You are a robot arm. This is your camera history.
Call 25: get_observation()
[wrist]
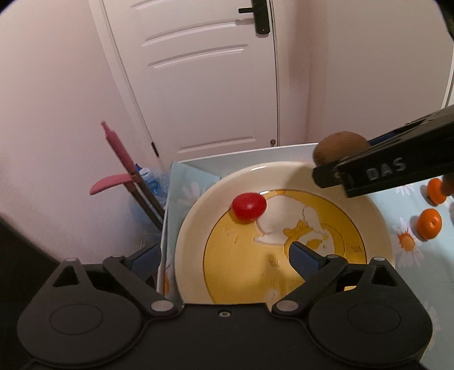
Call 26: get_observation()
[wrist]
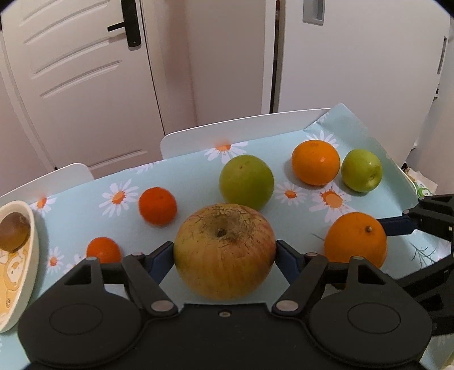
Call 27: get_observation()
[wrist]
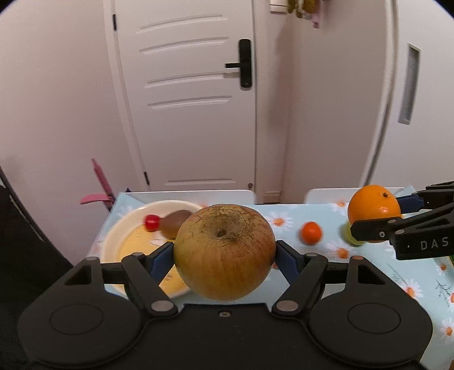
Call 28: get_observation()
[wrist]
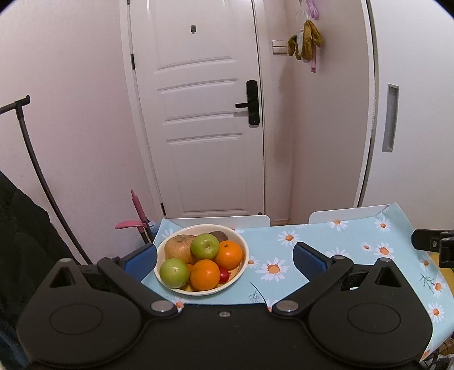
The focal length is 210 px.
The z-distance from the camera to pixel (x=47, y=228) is 449 millimetres.
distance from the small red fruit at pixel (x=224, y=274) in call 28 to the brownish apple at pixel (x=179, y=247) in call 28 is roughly 102 millimetres
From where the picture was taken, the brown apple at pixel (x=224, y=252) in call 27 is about 116 millimetres away.
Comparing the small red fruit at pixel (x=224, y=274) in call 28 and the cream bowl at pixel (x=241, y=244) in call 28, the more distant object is the cream bowl.
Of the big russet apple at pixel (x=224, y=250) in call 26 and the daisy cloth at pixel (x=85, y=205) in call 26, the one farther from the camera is the daisy cloth.
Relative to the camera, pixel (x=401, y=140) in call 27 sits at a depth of 380 millimetres.
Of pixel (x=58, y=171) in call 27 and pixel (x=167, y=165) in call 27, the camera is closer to pixel (x=58, y=171) in call 27.
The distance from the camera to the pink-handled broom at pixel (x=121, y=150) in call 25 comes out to 341 millimetres.
